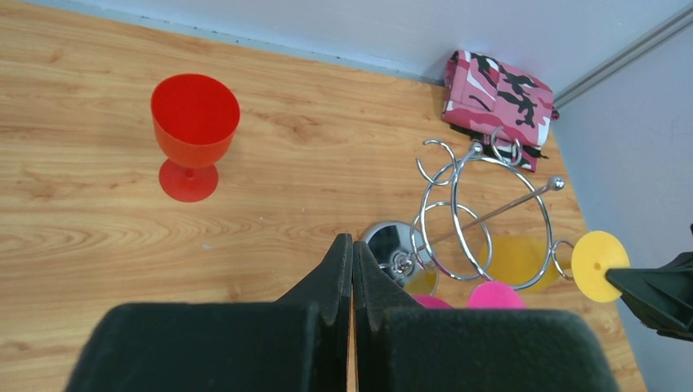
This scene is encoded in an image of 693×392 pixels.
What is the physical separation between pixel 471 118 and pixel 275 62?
398 millimetres

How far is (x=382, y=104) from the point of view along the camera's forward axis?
0.682 meters

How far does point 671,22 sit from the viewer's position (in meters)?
0.714

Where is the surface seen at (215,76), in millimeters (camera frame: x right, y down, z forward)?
(-217, -195, 555)

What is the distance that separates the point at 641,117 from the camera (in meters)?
0.771

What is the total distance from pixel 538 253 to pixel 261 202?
0.375 m

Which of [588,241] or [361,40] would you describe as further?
[361,40]

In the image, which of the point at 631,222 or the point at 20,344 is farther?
the point at 631,222

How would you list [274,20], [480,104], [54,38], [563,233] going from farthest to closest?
[563,233]
[480,104]
[274,20]
[54,38]

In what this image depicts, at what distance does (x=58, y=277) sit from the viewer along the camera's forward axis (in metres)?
0.384

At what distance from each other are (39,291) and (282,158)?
1.080 ft

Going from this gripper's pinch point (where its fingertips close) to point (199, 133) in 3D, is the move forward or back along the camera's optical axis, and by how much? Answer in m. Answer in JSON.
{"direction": "forward", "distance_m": 0.256}

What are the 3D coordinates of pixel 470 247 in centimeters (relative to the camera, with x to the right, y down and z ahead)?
(21.4, 8.8, 64.1)

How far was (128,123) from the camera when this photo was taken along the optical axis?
0.474 metres

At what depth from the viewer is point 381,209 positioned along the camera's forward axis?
0.593 m

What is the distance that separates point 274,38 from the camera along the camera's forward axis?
2.083 feet

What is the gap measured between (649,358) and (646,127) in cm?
49.8

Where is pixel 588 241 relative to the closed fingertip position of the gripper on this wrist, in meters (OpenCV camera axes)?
(0.253, 0.026, 0.224)

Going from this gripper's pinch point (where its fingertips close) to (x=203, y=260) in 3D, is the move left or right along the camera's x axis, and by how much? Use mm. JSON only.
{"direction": "left", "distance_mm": 190}

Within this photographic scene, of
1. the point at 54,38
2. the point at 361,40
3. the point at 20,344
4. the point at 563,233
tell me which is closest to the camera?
the point at 20,344

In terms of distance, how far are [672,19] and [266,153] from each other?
2.805 ft

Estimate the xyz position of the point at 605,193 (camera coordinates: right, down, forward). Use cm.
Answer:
(60.5, -1.4, 83.7)

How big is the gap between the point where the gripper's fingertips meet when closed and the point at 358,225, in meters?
0.415

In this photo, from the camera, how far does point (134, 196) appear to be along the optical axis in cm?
44.5

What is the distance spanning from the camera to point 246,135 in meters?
0.540

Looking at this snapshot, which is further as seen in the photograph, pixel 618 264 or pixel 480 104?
pixel 480 104

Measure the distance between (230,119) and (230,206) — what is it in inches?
6.11
